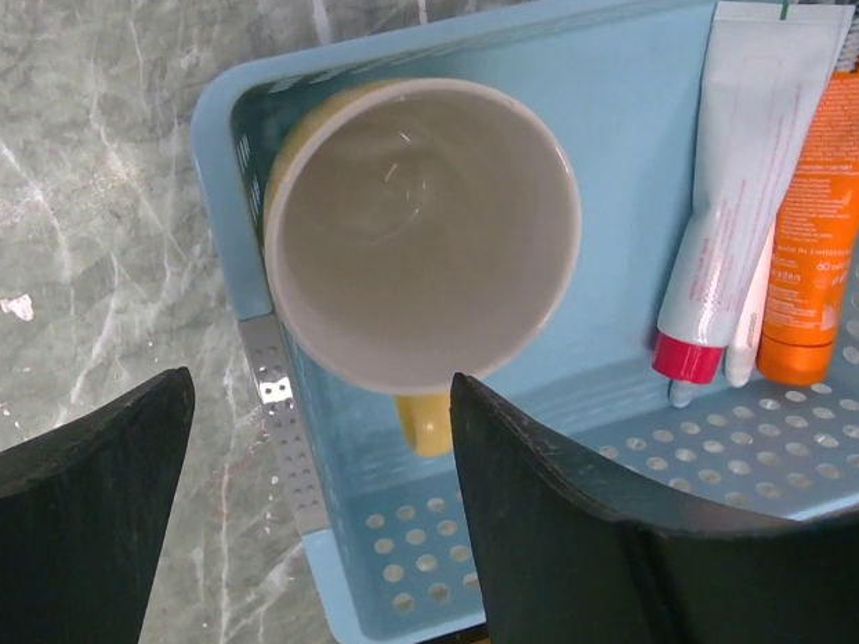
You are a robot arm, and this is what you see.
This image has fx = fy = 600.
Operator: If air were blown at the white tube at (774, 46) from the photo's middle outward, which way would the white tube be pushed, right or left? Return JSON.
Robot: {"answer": "right"}
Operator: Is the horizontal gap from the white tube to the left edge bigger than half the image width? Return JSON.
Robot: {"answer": "yes"}
